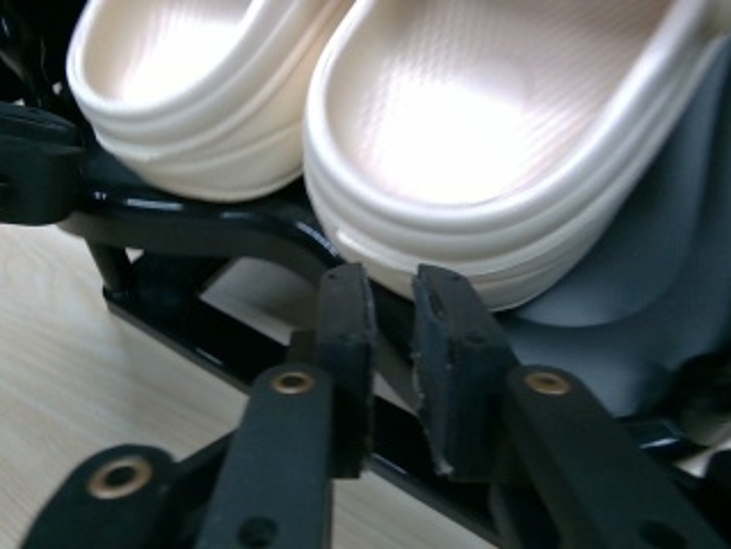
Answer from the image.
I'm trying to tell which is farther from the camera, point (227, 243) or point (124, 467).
Point (227, 243).

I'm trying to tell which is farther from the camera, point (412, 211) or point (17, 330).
Point (17, 330).

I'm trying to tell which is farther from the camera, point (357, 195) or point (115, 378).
Point (115, 378).

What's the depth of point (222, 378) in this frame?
250 millimeters.

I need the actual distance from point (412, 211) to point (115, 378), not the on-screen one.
200 millimeters.

